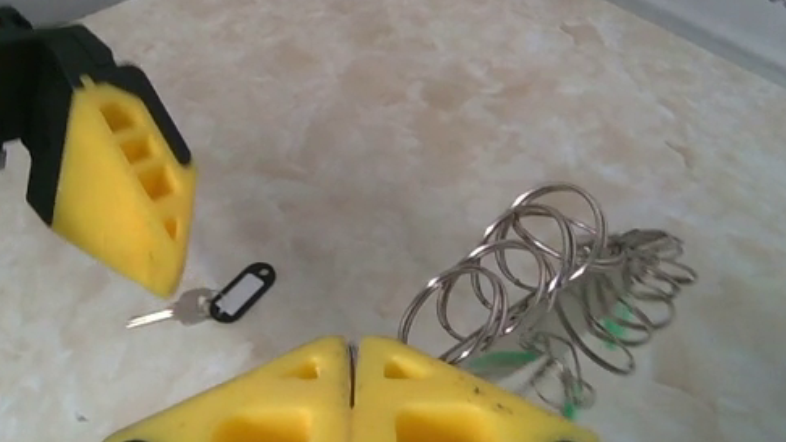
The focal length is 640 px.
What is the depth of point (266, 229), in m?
0.433
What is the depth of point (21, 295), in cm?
41.5
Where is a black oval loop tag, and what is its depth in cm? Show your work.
Location: (245, 290)
Opposite edges: (214, 320), (269, 265)
Size in pixels = √((269 − 214)² + (320 − 265)²) = 78 px
Real size ≈ 4.8 cm
Distance from the camera = focal length × real size / size in pixels = 640 × 4.8 / 78 = 39.4 cm
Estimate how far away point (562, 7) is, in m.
0.589
